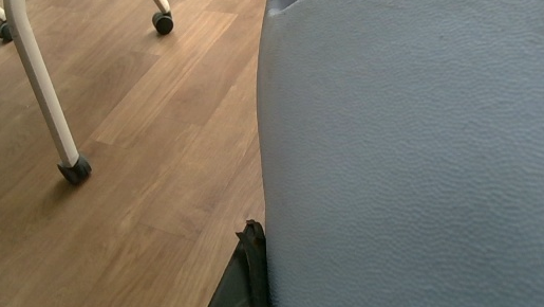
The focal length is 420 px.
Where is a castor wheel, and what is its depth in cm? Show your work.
Position in the image: (76, 174)
Edges: (64, 176), (89, 163)
Span in the image = sqrt((89 - 64)^2 + (176 - 163)^2) = 28 px
Physical span ≈ 4.9 cm
Distance from the camera = focal length * physical span / span in the image = 420 * 4.9 / 28 = 73.5 cm
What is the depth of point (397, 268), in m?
0.061
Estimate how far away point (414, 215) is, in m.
0.061
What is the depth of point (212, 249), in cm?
64.1
